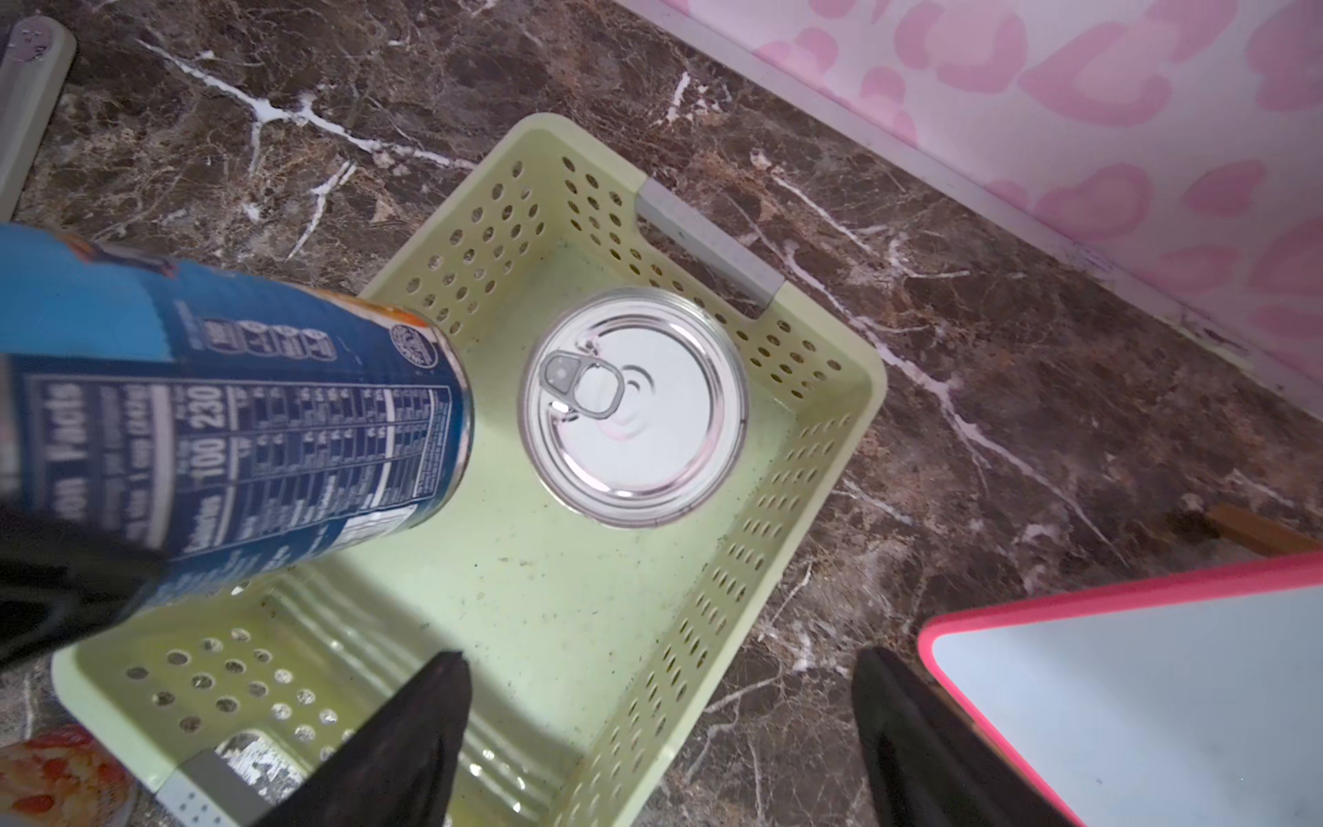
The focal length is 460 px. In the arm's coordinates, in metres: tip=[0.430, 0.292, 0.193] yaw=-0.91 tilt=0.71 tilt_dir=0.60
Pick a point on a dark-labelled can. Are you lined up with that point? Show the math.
Dark-labelled can: at (241, 420)
Going straight down, the gripper lands at: (640, 588)
Gap right in the picture ≈ -0.080 m
Gap up in the picture ≈ 0.045 m
Picture right, in the arm's axes = (cos(yaw), sin(yaw)) = (cos(-0.91), sin(-0.91)) = (0.614, -0.790)
Picture up, in the arm's axes = (-sin(yaw), cos(yaw)) = (0.790, 0.614)
Move = gap right × picture right + gap up × picture up = -0.080 × (0.614, -0.790) + 0.045 × (0.790, 0.614) = (-0.014, 0.091) m
Goal = tip + move = (0.430, 0.292) + (-0.014, 0.091) = (0.416, 0.383) m
Length of the move = √((-0.014)² + 0.091²) = 0.092 m
Lined up (within 0.02 m)? 0.092 ≥ 0.02, so no
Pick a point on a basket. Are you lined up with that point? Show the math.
Basket: at (599, 621)
Going straight down, the gripper lands at: (640, 588)
Gap right in the picture ≈ -0.023 m
Gap up in the picture ≈ -0.018 m
Picture right, in the arm's axes = (cos(yaw), sin(yaw)) = (cos(-0.91), sin(-0.91)) = (0.614, -0.790)
Picture up, in the arm's axes = (-sin(yaw), cos(yaw)) = (0.790, 0.614)
Move = gap right × picture right + gap up × picture up = -0.023 × (0.614, -0.790) + (-0.018) × (0.790, 0.614) = (-0.028, 0.007) m
Goal = tip + move = (0.430, 0.292) + (-0.028, 0.007) = (0.402, 0.299) m
Length of the move = √((-0.028)² + 0.007²) = 0.029 m
Lined up (within 0.02 m)? 0.029 ≥ 0.02, so no
